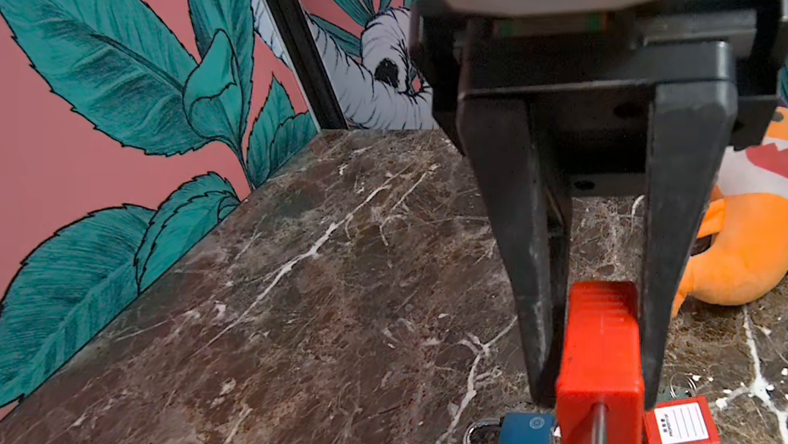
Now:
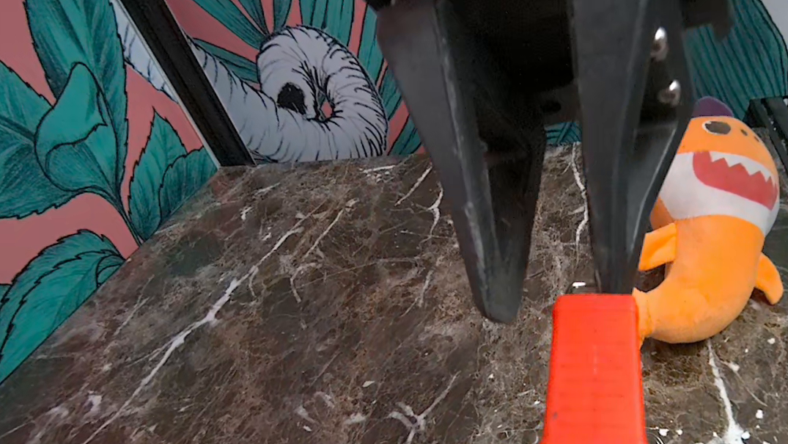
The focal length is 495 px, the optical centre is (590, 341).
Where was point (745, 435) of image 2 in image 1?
[769, 387]
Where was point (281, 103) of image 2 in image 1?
[377, 76]
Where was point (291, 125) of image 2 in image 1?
[384, 97]
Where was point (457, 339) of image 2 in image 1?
hidden
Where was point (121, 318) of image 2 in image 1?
[240, 247]
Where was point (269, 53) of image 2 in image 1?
[372, 31]
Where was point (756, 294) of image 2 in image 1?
out of view
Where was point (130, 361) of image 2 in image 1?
[247, 280]
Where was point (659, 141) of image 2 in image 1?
moved
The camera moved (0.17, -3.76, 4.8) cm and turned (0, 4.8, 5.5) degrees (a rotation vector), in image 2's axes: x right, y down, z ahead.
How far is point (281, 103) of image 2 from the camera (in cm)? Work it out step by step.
In image 1: (377, 76)
Lens distortion: small, but non-square pixels can throw off triangulation
Estimated depth ≈ 67.1 cm
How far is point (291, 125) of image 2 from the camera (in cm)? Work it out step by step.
In image 1: (384, 97)
Lens distortion: small, but non-square pixels can throw off triangulation
Estimated depth ≈ 69.1 cm
